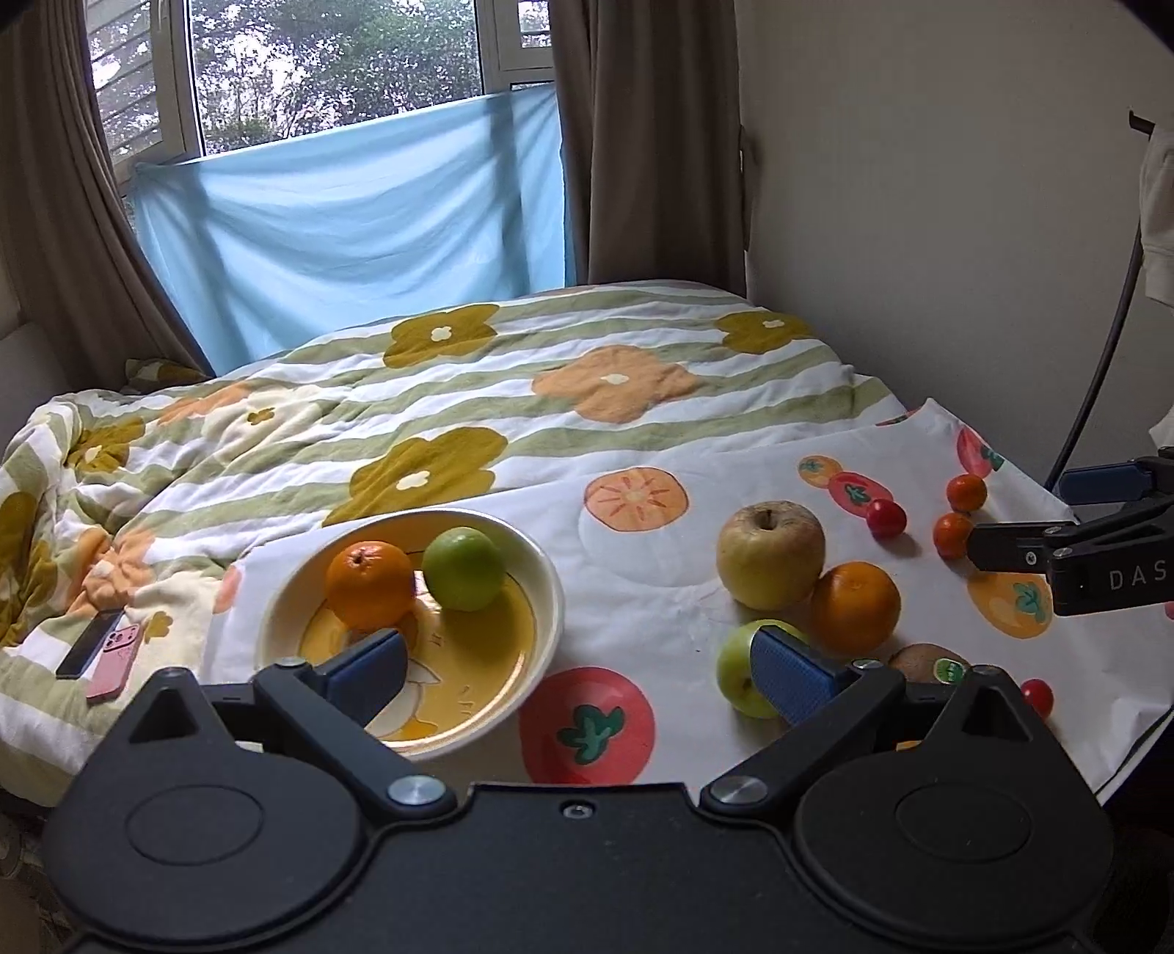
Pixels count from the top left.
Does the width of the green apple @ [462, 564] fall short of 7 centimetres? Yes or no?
yes

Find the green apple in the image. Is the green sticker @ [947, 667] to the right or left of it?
right

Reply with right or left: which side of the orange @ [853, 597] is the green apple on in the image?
left

